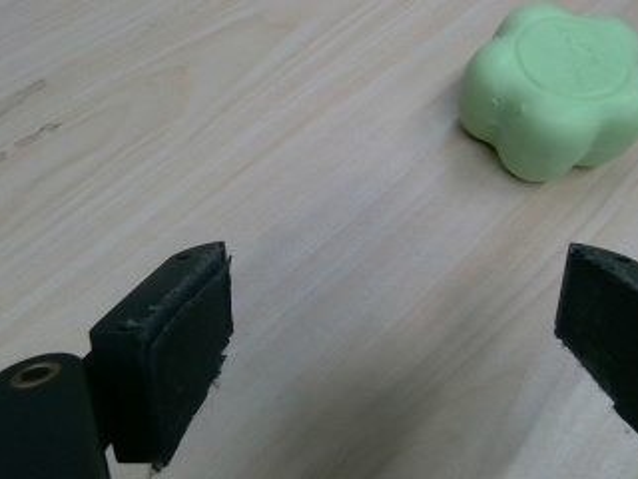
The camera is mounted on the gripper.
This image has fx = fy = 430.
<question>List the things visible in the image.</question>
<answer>Green lobed object, black gripper fingers, wood-grain surface</answer>
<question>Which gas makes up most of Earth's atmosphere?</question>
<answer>Nitrogen makes up most of Earth's atmosphere.</answer>
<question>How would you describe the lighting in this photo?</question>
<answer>The lighting is soft and somewhat dim, with faint shadows on the surface.</answer>
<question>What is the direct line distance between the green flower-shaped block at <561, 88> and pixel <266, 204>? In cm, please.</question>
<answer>~10.9 centimeters</answer>
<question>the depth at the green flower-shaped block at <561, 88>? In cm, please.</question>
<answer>~13.3 centimeters</answer>
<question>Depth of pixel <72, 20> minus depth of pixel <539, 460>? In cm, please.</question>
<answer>~9.4 centimeters</answer>
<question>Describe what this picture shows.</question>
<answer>A pale green, flower-shaped object sits on a light wood-grain surface, with two black gripper fingers reaching in from the lower left and right.</answer>
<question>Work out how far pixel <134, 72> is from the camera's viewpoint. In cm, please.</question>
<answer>~19.9 centimeters</answer>
